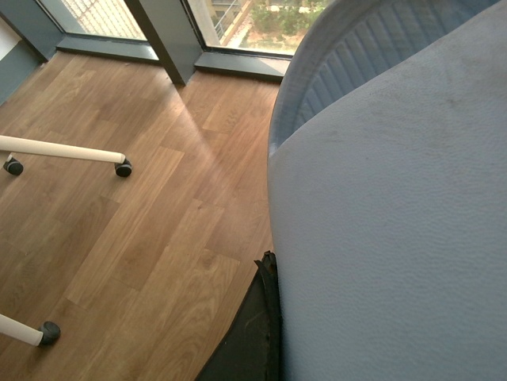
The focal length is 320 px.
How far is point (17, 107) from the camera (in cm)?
133.7
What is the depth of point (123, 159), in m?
0.97
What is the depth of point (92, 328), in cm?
75.6
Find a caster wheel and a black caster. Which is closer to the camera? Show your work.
Caster wheel: pixel (123, 170), depth ≈ 97.8 cm
Black caster: pixel (50, 329), depth ≈ 78.7 cm
Compare the depths: 78.7 < 97.8
Closer to the camera: black caster
